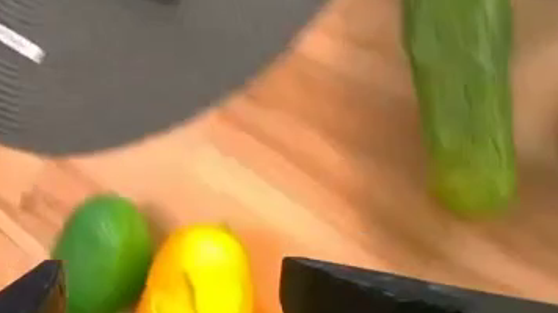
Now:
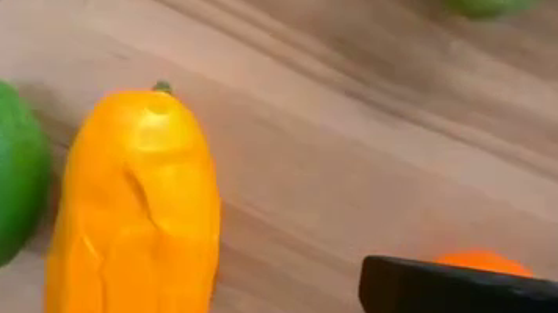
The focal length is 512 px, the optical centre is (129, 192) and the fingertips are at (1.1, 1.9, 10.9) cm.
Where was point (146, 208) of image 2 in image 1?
[194, 304]
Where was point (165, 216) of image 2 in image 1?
[204, 311]
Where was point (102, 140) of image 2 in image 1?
[176, 253]
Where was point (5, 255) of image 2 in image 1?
[106, 312]
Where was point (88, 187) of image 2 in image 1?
[162, 281]
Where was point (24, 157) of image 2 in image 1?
[131, 252]
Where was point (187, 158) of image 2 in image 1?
[226, 276]
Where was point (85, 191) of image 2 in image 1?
[160, 284]
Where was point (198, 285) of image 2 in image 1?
out of view
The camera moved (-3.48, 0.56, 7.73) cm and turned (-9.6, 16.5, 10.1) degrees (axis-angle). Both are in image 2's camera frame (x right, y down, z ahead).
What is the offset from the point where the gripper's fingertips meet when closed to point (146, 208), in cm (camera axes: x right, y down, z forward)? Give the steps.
In image 1: (194, 304)
Lens distortion: small
Without the rotation = (194, 304) rotated by (9.6, -16.5, -10.1) degrees = (57, 217)
Disparity in x = 57 - 146 = -89 px
Pixels from centre = 57 - 129 = -72 px
Depth = (focal length × move right - pixels from centre × move ahead) / disparity = (512 × (-3.48) - (-72) × 7.73) / (-89) = (-1781.76 - (-556.56)) / (-89) = -1225.2 / (-89) = 13.8 cm
Right of the camera = (x - centre x) × depth / focal length = (146 - 129) × 13.8 / 512 = 0.5 cm
Down from the camera = (y - centre y) × depth / focal length = (208 - 192) × 13.8 / 512 = 0.4 cm
From the fingertips = (right, down, depth) - fingertips = (0.5, 0.4, 13.8) - (1.1, 1.9, 10.9) = (-0.6, -1.5, 2.9) cm
Between the fingers? no
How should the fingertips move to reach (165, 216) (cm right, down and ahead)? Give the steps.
In image 1: (204, 311)
Lens distortion: small
Without the rotation = (204, 311) rotated by (9.6, -16.5, -10.1) degrees = (68, 221)
Disparity in x = 68 - 165 = -97 px
Pixels from centre = 68 - 129 = -61 px
Depth = (focal length × move right - pixels from centre × move ahead) / disparity = (512 × (-3.48) - (-61) × 7.73) / (-97) = (-1781.76 - (-471.53)) / (-97) = -1310.23 / (-97) = 13.5 cm
Right of the camera = (x - centre x) × depth / focal length = (165 - 129) × 13.5 / 512 = 0.9 cm
Down from the camera = (y - centre y) × depth / focal length = (216 - 192) × 13.5 / 512 = 0.6 cm
From the fingertips = (right, down, depth) - fingertips = (0.9, 0.6, 13.5) - (1.1, 1.9, 10.9) = (-0.2, -1.3, 2.6) cm
Between the fingers? no
